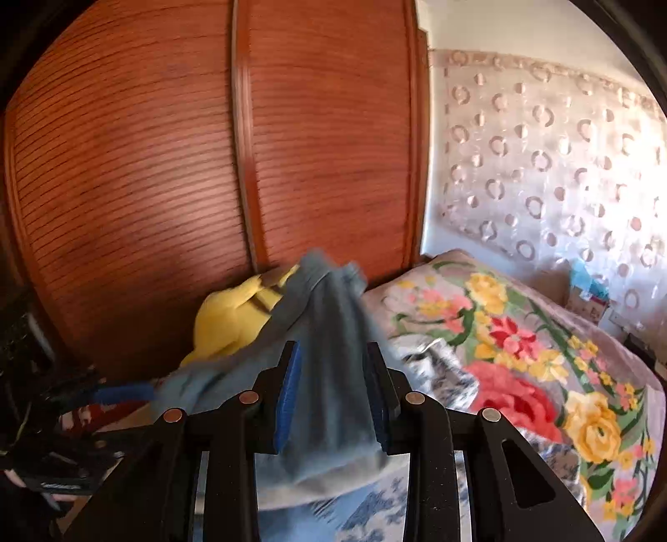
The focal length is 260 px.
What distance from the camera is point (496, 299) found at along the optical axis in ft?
2.732

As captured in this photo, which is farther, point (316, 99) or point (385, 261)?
point (385, 261)

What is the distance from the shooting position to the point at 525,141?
109.3cm

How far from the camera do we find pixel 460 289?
0.886 meters

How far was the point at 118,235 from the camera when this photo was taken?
54.1cm

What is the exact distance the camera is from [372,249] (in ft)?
3.659

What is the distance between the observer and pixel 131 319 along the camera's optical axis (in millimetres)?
655

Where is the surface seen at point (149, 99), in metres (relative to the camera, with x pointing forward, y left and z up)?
(0.417, 0.487, 0.496)

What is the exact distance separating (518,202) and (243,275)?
166.5 centimetres

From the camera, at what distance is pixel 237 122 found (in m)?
0.592

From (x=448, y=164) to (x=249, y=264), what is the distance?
1.665 metres

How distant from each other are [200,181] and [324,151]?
1.341 ft

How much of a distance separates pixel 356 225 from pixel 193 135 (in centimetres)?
67.8

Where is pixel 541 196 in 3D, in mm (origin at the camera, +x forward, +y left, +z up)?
(1153, -1296, 559)

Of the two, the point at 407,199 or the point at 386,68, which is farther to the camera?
the point at 407,199

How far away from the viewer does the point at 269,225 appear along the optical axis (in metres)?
0.803

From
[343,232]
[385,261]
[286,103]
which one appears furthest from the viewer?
[385,261]
